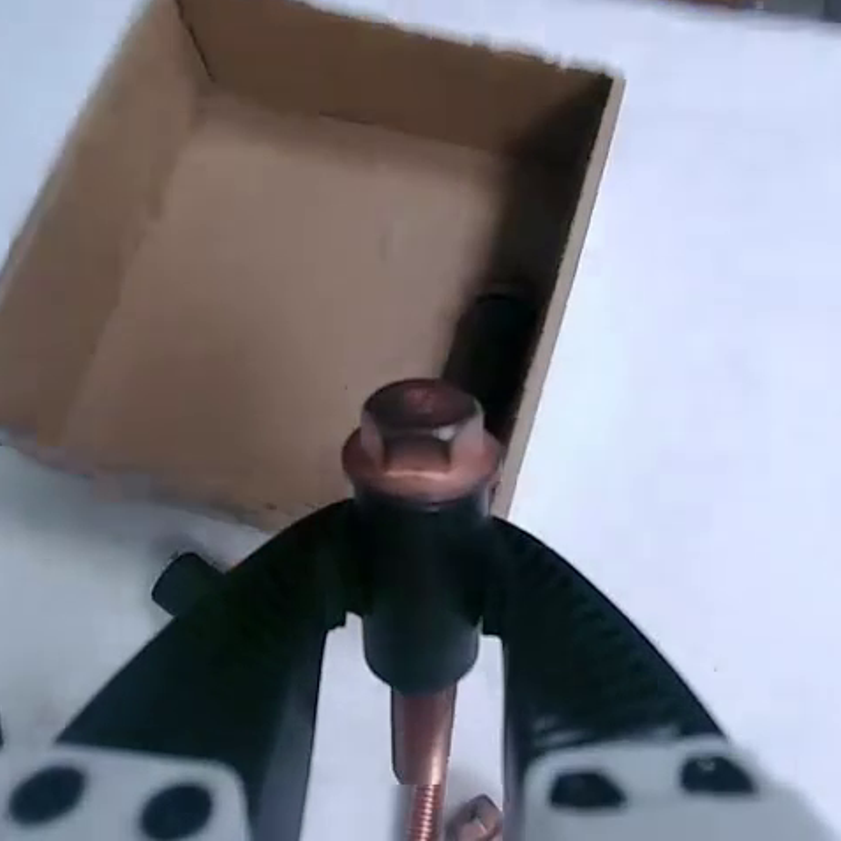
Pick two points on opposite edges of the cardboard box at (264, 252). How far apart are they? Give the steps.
True size ≈ 15.3 cm
Opposite edges: (43, 190), (555, 334)
Size in the image = √((555 − 43)² + (334 − 190)²) = 532 px
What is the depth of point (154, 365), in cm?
26.4
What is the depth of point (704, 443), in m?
0.25
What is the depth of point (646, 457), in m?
0.25
